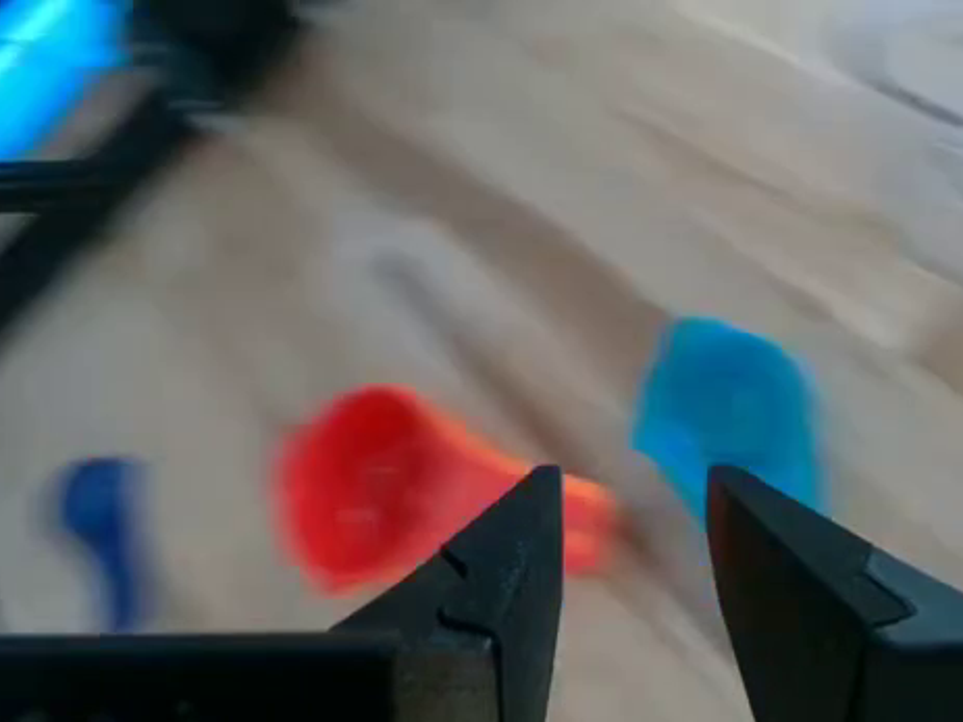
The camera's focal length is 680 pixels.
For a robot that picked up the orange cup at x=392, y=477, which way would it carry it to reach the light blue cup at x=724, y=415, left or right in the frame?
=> right
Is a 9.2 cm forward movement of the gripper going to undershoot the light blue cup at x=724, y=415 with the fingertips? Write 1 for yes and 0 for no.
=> 1
